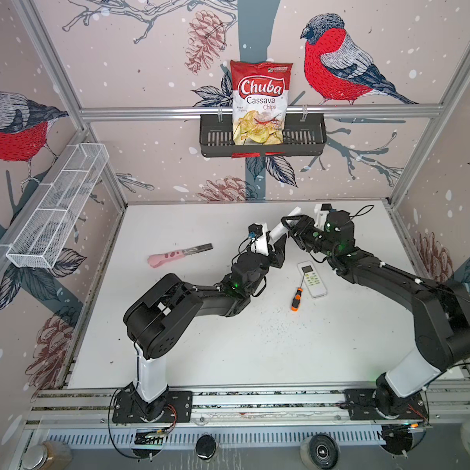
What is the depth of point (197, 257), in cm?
105.9
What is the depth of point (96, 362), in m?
0.82
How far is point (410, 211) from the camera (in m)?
1.16
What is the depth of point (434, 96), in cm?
92.3
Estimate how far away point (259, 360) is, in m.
0.83
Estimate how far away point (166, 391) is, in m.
0.65
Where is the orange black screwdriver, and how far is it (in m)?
(295, 304), 0.917 m
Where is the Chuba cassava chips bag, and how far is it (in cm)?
(261, 90), 84.1 cm
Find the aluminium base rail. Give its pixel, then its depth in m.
(310, 407), 0.757 m
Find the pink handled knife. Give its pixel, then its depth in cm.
(160, 259), 102.3 cm
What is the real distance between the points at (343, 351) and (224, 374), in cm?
35.6
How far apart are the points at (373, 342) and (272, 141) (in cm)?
69.4
